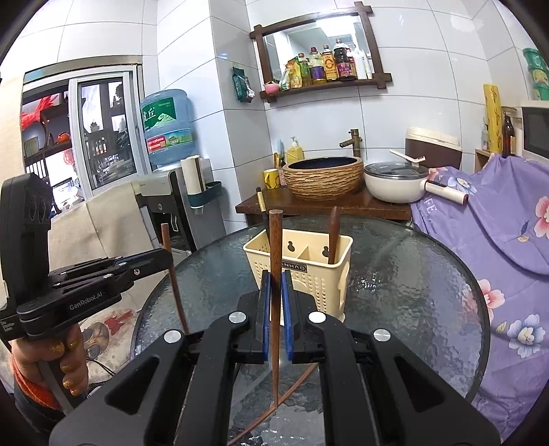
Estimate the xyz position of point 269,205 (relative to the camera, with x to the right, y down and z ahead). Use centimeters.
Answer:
(-2.2, -7.2, 94.9)

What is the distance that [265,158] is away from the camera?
4.104ft

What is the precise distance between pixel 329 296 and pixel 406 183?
1.976ft

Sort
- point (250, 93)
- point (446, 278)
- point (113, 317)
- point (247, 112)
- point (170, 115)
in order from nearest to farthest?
point (446, 278) → point (113, 317) → point (170, 115) → point (250, 93) → point (247, 112)

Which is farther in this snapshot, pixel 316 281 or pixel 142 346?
pixel 142 346

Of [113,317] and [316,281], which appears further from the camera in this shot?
[113,317]

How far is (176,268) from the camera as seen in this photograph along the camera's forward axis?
0.56m

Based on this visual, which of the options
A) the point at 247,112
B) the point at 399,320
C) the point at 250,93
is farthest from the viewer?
the point at 247,112

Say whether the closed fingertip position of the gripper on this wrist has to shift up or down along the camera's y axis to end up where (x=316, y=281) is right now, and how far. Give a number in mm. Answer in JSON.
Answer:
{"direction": "down", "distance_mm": 38}

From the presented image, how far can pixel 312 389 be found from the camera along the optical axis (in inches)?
8.47

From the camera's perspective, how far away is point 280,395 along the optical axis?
214mm

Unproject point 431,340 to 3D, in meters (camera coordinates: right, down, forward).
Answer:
(0.248, 0.189, 0.225)

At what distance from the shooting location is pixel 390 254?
463 mm

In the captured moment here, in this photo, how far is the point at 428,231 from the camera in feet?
1.96

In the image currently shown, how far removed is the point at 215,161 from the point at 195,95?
392 millimetres

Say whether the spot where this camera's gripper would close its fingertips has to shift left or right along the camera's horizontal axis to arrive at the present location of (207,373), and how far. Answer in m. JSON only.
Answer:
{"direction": "left", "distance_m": 0.020}

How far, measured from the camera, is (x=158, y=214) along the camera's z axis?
1.03 metres

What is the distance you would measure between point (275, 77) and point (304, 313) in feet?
4.53

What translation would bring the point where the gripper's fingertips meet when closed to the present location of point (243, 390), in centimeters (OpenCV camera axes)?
(-4.6, 20.4, 9.6)

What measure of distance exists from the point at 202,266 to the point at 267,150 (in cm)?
92.0

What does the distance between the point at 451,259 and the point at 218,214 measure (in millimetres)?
1089

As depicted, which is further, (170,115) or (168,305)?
(170,115)

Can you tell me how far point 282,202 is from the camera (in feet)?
3.15

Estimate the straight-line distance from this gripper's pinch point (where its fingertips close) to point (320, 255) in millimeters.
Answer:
194

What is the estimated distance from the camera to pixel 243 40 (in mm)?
933

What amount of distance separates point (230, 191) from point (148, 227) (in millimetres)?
543

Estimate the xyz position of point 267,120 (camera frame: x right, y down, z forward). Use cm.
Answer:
(-4.4, -64.0, 123.9)
